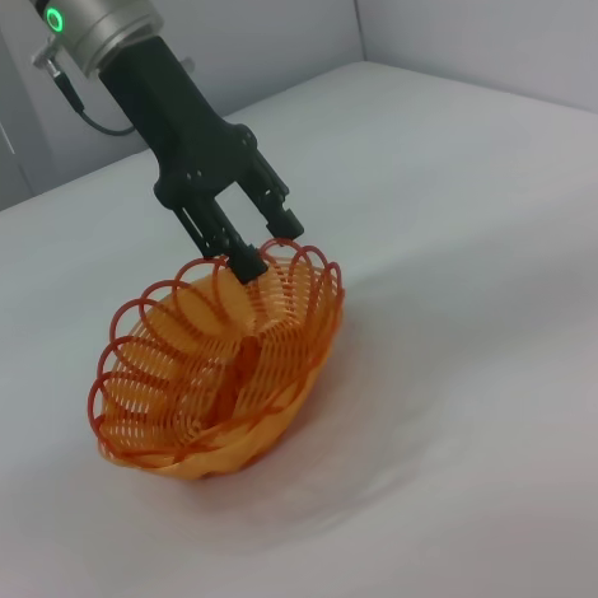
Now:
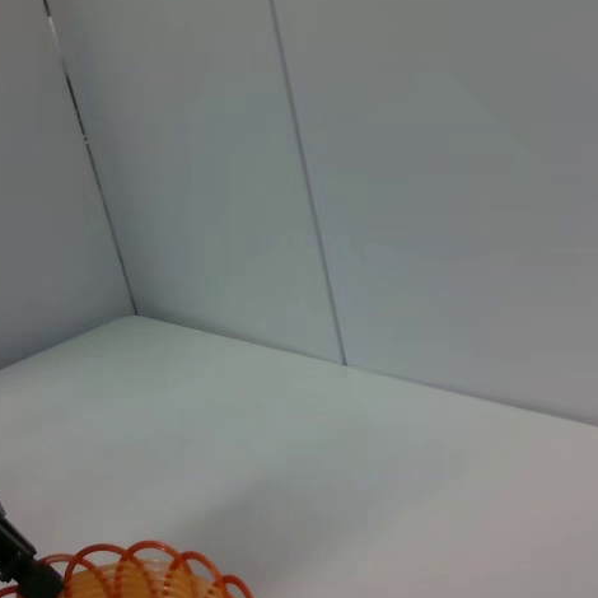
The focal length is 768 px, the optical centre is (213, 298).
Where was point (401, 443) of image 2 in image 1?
out of view
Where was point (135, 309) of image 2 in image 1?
[360, 57]
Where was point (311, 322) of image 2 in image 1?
[570, 67]
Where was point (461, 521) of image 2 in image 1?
out of view
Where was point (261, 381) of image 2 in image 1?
[504, 131]
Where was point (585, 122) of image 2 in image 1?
out of view
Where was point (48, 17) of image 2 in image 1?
out of view
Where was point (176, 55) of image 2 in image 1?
out of view
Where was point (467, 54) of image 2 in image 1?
out of view
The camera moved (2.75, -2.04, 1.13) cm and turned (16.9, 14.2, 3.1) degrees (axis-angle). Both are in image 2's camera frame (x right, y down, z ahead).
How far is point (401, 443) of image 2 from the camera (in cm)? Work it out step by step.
Match in image 1: out of view, so can't triangulate
Depth by eye ≈ 52.8 cm
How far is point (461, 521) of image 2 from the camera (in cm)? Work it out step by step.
Match in image 1: out of view, so can't triangulate
Depth by eye ≈ 43.7 cm
